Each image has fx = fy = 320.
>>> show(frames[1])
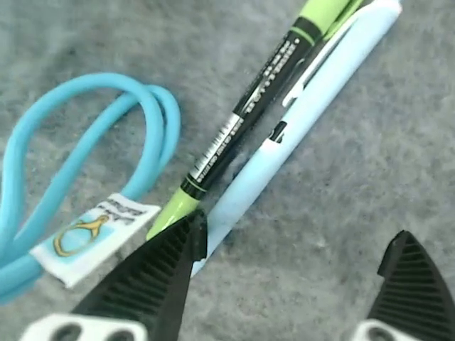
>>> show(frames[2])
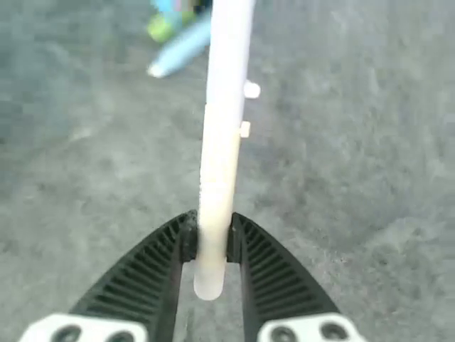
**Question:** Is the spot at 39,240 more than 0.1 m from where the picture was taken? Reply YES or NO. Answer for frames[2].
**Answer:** YES.

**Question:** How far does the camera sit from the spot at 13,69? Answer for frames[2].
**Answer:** Its depth is about 0.178 m.

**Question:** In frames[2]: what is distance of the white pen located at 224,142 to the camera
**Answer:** Maybe 0.112 m.

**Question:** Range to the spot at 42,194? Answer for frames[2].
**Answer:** 0.188 m.

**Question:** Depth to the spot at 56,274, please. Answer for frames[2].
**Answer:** Roughly 0.193 m.

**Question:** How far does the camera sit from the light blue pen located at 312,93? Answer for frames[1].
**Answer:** The camera is 0.118 m from the light blue pen located at 312,93.

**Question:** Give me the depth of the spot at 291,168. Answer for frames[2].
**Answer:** Its depth is about 0.195 m.

